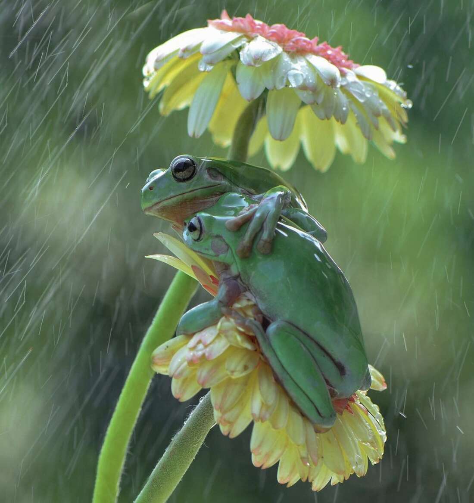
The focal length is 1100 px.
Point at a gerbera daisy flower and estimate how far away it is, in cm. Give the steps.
Position in the image: (285, 89)
Endpoints: (147, 57), (404, 123)
Apparent span = √((404 − 147)² + (123 − 57)²) = 265 px
Physical span ≈ 8.5 cm
Depth = focal length × physical span ÷ apparent span = 1100 × 8.5 ÷ 265 = 35.3 cm
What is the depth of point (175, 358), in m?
0.290
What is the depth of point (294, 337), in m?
0.287
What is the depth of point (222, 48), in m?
0.333
